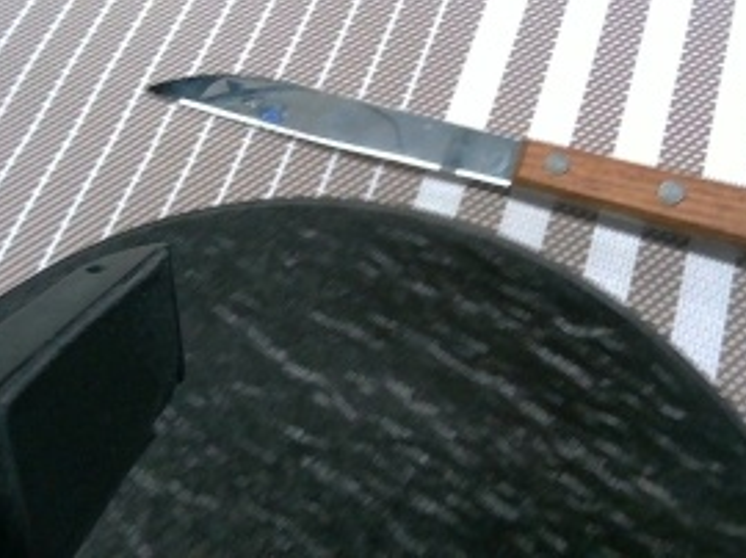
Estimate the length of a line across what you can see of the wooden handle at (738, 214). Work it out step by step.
Physical size ≈ 1.3 cm
Edge pixels: (732, 242), (745, 188)
Size in pixels = √((745 - 732)² + (242 - 188)²) = 56 px
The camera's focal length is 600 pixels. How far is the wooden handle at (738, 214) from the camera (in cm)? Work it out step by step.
Depth = focal length · physical size / size in pixels = 600 · 1.3 / 56 = 13.9 cm
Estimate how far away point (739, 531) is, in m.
0.10
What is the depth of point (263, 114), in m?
0.17
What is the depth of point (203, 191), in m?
0.16
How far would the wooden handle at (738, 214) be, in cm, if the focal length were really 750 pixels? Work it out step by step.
Depth = focal length · physical size / size in pixels = 750 · 1.3 / 56 = 17.4 cm
